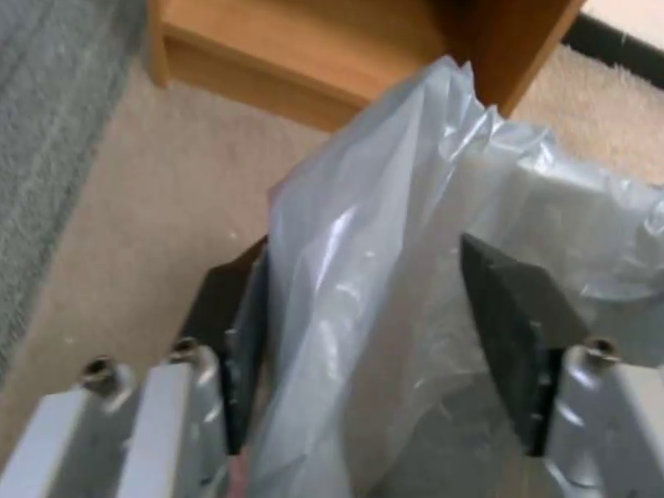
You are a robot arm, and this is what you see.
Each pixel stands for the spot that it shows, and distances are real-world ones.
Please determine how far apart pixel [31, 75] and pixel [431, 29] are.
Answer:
18.8 in.
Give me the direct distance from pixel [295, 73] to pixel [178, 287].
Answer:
8.3 in.
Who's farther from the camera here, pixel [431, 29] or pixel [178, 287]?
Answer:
Pixel [431, 29].
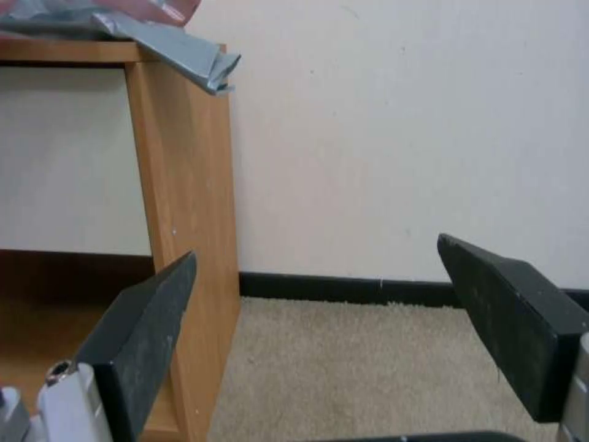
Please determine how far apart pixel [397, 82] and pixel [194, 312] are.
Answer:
21.1 in.
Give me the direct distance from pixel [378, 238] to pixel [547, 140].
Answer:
16.2 in.
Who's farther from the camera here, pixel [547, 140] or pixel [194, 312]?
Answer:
Pixel [547, 140].
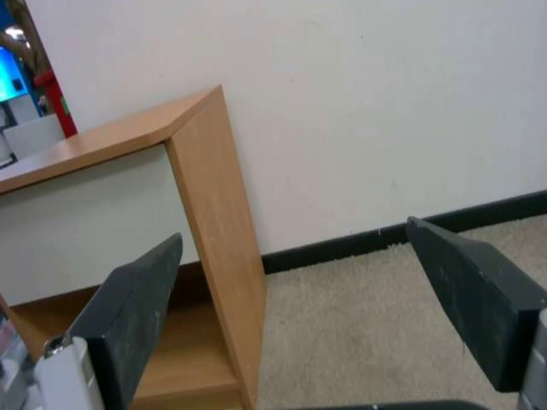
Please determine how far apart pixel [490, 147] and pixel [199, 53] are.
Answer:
32.4 in.
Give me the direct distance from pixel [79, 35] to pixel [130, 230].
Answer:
19.9 in.
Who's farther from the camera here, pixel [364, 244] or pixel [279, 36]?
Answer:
Pixel [364, 244].
